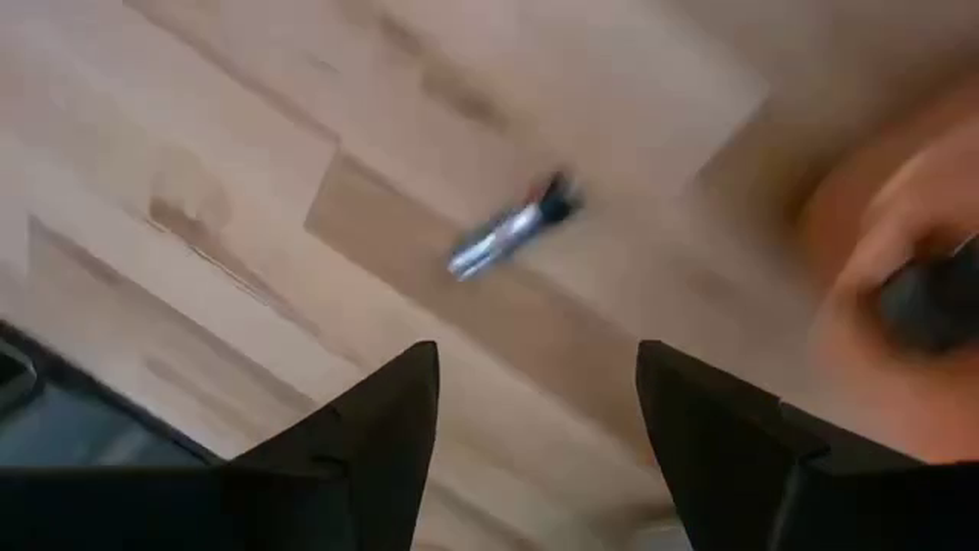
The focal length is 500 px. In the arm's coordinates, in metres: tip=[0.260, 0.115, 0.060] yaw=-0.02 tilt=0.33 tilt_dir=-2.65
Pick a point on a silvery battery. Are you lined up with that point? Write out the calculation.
Silvery battery: pixel (510, 238)
Spot straight below the gripper: (591, 234)
Error right in the image: about -0.028 m
Error up in the image: about -0.005 m
Image right, in the arm's axes = (cos(yaw), sin(yaw)) = (cos(-0.02), sin(-0.02)) = (1.000, -0.020)
Image up, in the arm's axes = (-sin(yaw), cos(yaw)) = (0.020, 1.000)
Move = error right * image right + error up * image up = -0.028 * (1.000, -0.020) + (-0.005) * (0.020, 1.000) = (-0.028, -0.004) m
Goal = tip + move = (0.260, 0.115) + (-0.028, -0.004) = (0.232, 0.111) m
Length of the move = sqrt((-0.028)^2 + (-0.004)^2) = 0.028 m
Lined up (within 0.02 m)? 0.028 >= 0.02, so no
